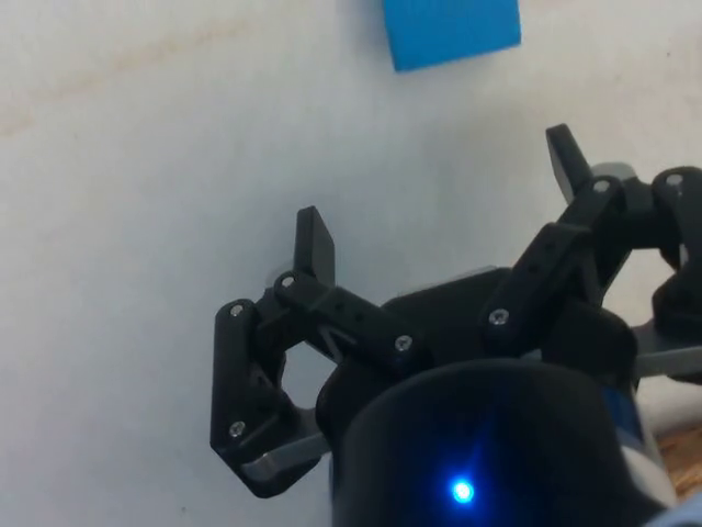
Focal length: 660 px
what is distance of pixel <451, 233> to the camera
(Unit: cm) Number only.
35.1
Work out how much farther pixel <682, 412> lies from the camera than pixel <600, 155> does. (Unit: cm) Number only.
8.7
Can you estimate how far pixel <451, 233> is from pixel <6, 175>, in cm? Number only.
22.6
